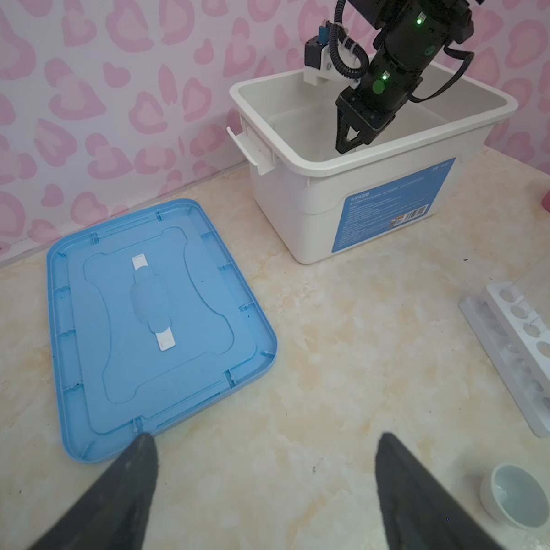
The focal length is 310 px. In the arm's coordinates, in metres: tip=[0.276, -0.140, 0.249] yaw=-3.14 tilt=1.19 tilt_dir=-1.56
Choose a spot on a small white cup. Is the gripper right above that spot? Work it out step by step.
Small white cup: at (514, 499)
Where the gripper would land: (264, 527)
Error right in the image ≈ 0.222 m
Error up in the image ≈ 0.015 m
Image right, in the arm's axes = (cos(yaw), sin(yaw)) = (cos(-3.14), sin(-3.14)) = (-1.000, -0.002)
Image up, in the arm's axes = (-sin(yaw), cos(yaw)) = (0.002, -1.000)
Move = error right × image right + error up × image up = 0.222 × (-1.000, -0.002) + 0.015 × (0.002, -1.000) = (-0.222, -0.015) m
Target = tip + move = (0.276, -0.140) + (-0.222, -0.015) = (0.054, -0.155) m
Length of the move = √((-0.222)² + (-0.015)²) = 0.223 m
Lined up (within 0.02 m)? 0.223 ≥ 0.02, so no
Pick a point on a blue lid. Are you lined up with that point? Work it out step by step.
Blue lid: at (162, 335)
Where the gripper would land: (264, 527)
Error right in the image ≈ -0.126 m
Error up in the image ≈ 0.182 m
Image right, in the arm's axes = (cos(yaw), sin(yaw)) = (cos(-3.14), sin(-3.14)) = (-1.000, -0.002)
Image up, in the arm's axes = (-sin(yaw), cos(yaw)) = (0.002, -1.000)
Move = error right × image right + error up × image up = -0.126 × (-1.000, -0.002) + 0.182 × (0.002, -1.000) = (0.126, -0.182) m
Target = tip + move = (0.276, -0.140) + (0.126, -0.182) = (0.402, -0.322) m
Length of the move = √(0.126² + (-0.182)²) = 0.221 m
Lined up (within 0.02 m)? 0.221 ≥ 0.02, so no
